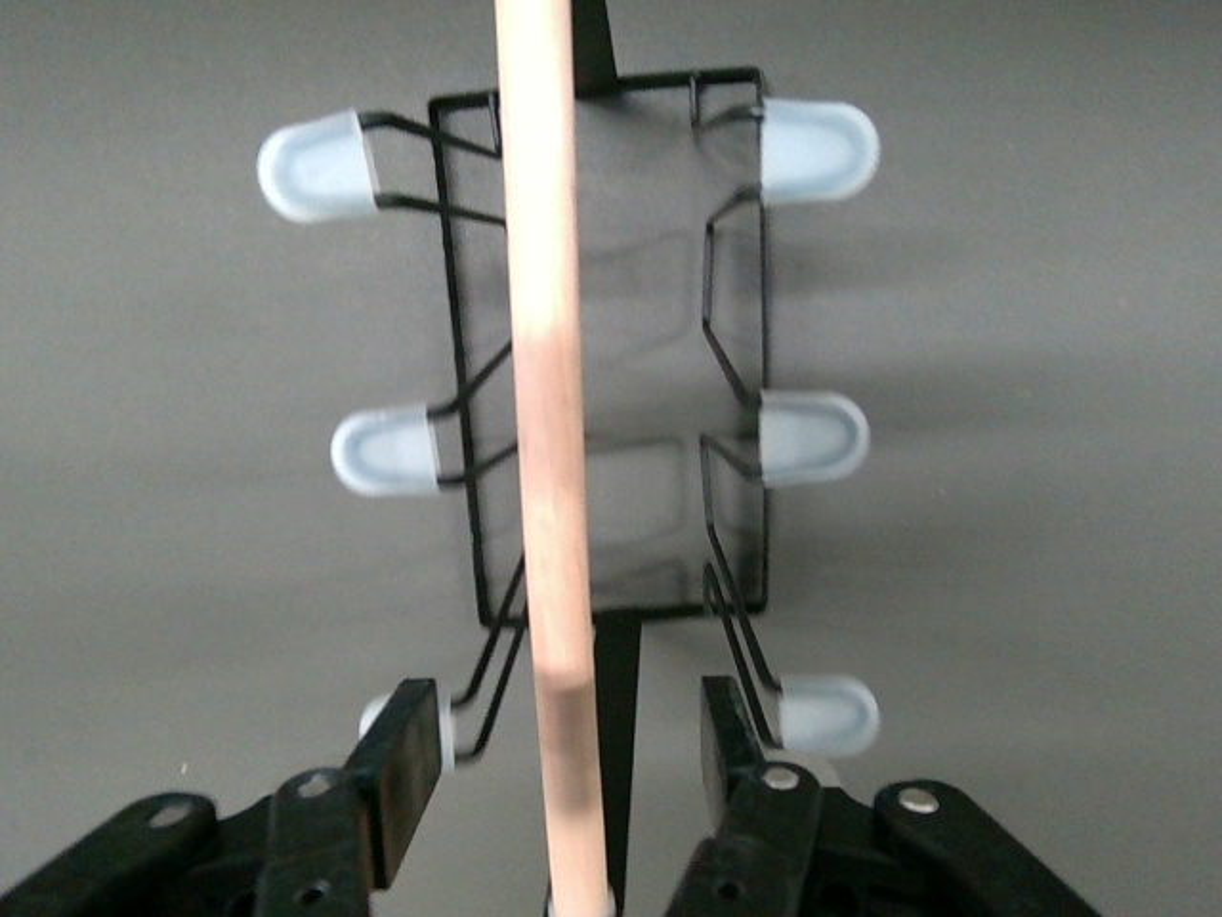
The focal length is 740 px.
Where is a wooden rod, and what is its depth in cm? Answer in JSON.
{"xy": [562, 688], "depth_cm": 14.8}
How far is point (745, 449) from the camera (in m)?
0.327
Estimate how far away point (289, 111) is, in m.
0.302
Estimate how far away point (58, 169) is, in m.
0.311
